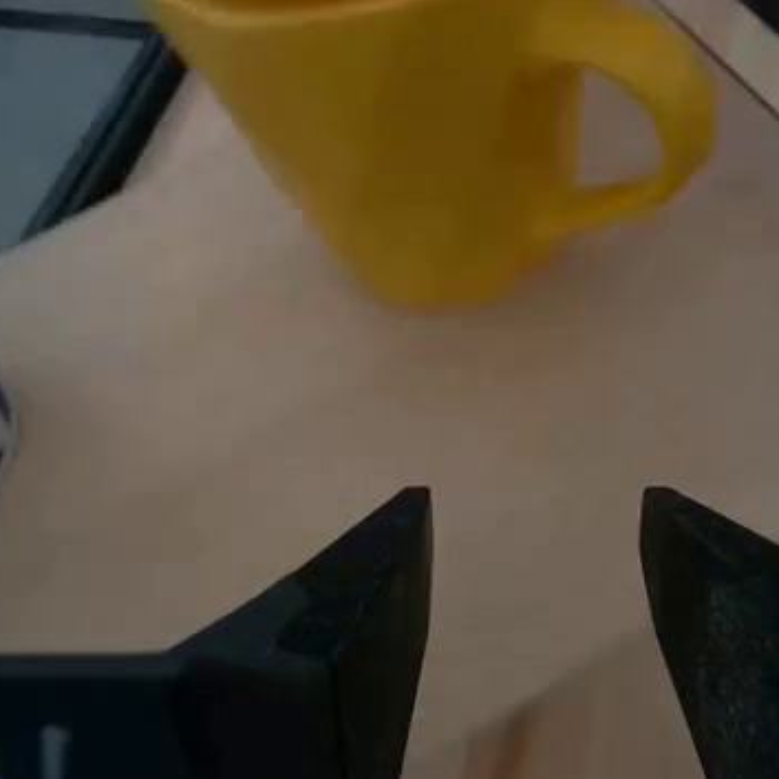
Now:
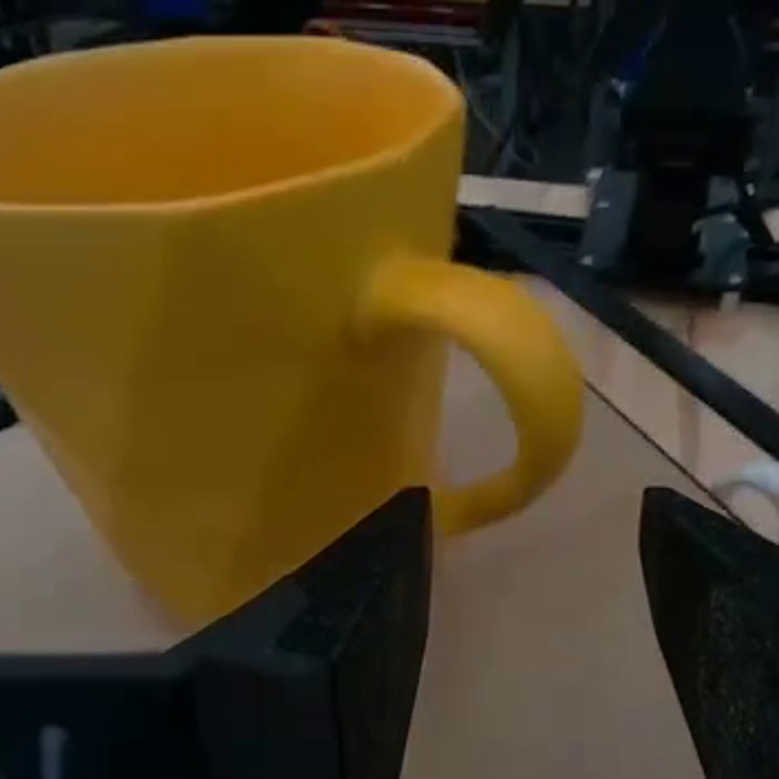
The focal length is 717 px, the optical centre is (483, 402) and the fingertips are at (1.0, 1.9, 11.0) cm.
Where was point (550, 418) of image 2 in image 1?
[688, 140]
